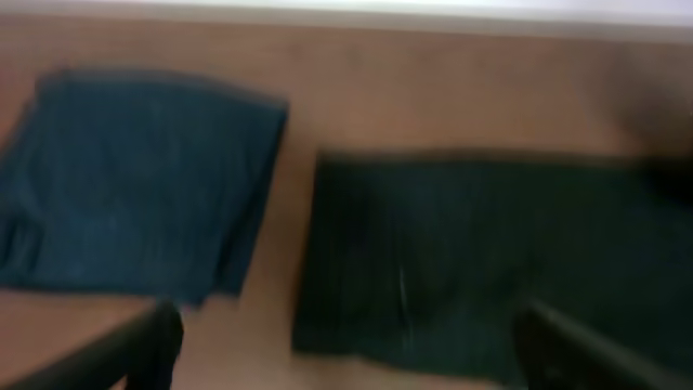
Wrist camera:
Input: What forward advance puts the fingertips level with the black fabric at 453,236 in metres?
Output: 0.265
Input: I'd like the distance from the camera to the navy garment at 138,163. Give it in metres.
Output: 0.358
Input: Could you tell me how far to the left or right the black fabric at 453,236 is from the fingers in metres? Count right as positive.
Output: 0.116
Input: Estimate the left/right move needed to align the gripper with the navy garment at 138,163. Give it in metres. Use signs: + is right.
Output: -0.217
